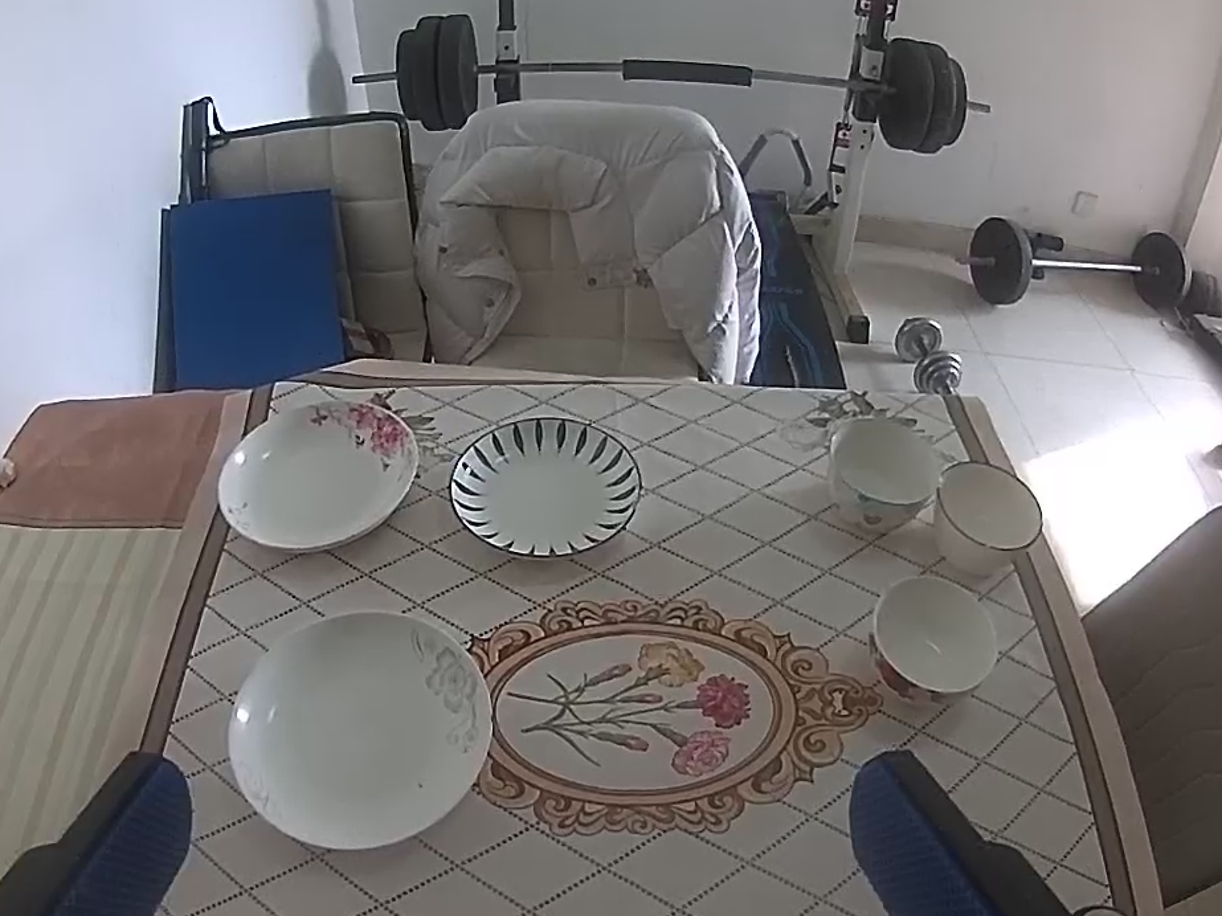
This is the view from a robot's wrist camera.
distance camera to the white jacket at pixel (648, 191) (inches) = 49
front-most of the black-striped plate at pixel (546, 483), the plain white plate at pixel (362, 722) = plain white plate
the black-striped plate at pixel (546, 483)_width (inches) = 7
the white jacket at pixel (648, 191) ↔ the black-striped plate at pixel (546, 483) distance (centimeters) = 69
